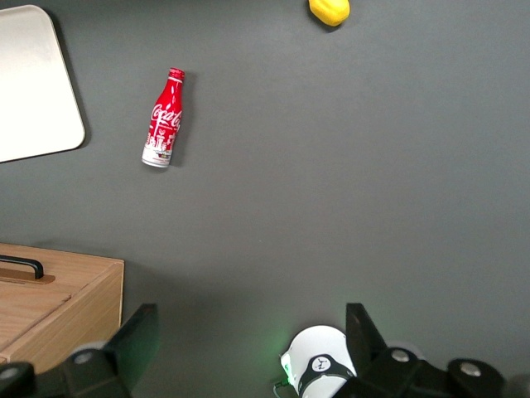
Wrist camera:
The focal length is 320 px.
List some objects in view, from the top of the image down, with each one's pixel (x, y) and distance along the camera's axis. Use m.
- red Coca-Cola bottle: [166, 113]; 0.615 m
- white tray: [40, 114]; 0.644 m
- wooden box: [77, 301]; 0.544 m

